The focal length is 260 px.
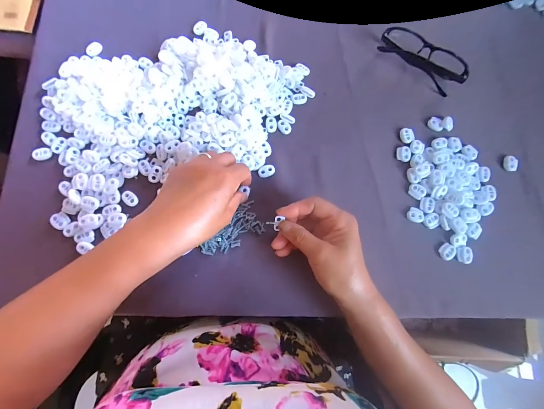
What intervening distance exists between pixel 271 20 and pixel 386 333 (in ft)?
1.624

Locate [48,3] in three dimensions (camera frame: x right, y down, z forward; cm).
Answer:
(-34.6, -31.0, 40.2)

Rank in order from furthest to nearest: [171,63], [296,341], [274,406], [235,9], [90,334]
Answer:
[235,9] > [171,63] > [296,341] > [90,334] > [274,406]

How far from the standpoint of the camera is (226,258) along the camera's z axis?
0.331 metres

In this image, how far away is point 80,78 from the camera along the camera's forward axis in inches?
13.97

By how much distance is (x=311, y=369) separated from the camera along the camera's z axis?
298 millimetres

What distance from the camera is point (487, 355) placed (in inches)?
27.76

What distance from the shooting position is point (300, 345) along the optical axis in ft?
1.037

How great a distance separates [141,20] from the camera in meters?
0.459

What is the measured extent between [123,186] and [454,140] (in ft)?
1.517

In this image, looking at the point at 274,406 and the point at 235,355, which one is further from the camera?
the point at 235,355

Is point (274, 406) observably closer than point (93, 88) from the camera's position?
Yes

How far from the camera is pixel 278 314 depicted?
12.61 inches

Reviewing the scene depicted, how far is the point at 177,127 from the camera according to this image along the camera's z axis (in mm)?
356

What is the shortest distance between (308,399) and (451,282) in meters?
0.265

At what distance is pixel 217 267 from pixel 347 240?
16.3 centimetres

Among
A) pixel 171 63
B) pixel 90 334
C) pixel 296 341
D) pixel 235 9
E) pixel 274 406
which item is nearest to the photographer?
pixel 274 406

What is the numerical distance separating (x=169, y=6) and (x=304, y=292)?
0.532 m

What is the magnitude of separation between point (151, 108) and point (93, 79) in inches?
3.54

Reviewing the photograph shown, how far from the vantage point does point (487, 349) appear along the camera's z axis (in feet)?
2.318

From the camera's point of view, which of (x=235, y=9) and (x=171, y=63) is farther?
(x=235, y=9)

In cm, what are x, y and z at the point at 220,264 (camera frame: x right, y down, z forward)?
(-6.5, 7.5, 32.8)

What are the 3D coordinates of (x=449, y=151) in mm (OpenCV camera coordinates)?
(253, -76, 370)
